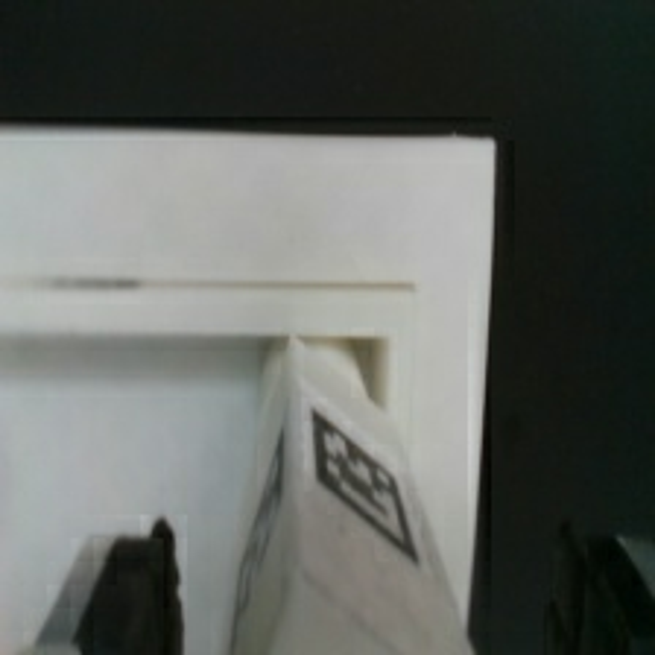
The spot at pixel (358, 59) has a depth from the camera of 139 mm.
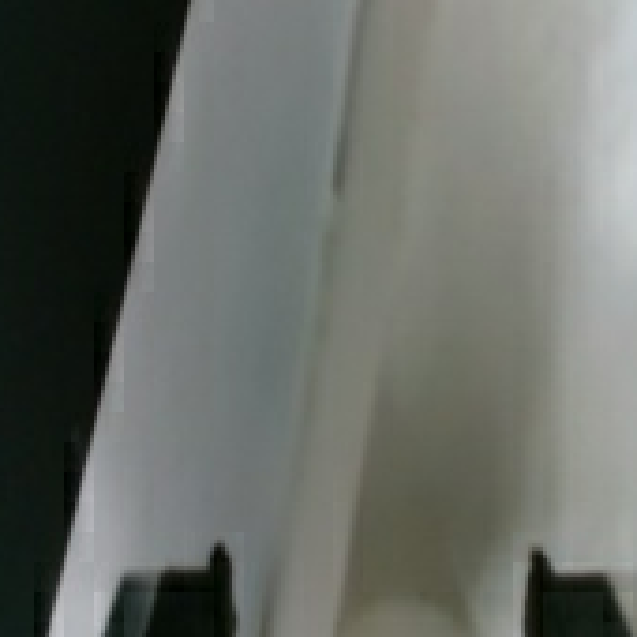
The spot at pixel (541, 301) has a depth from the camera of 103 mm.
